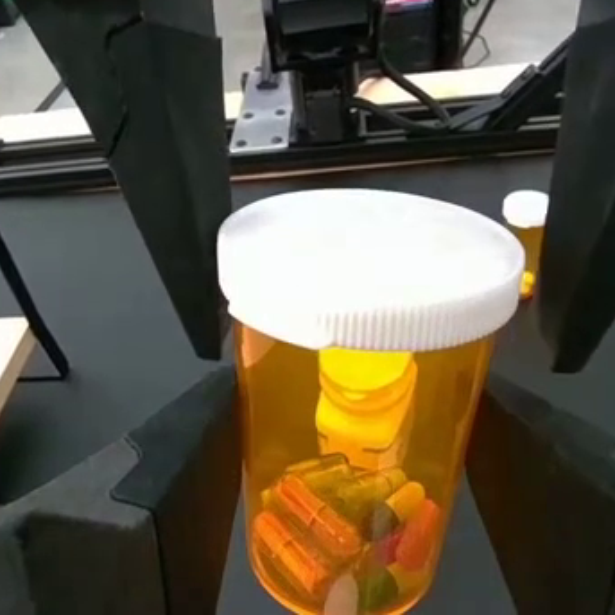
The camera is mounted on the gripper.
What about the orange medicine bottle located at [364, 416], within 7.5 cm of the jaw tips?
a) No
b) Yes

b

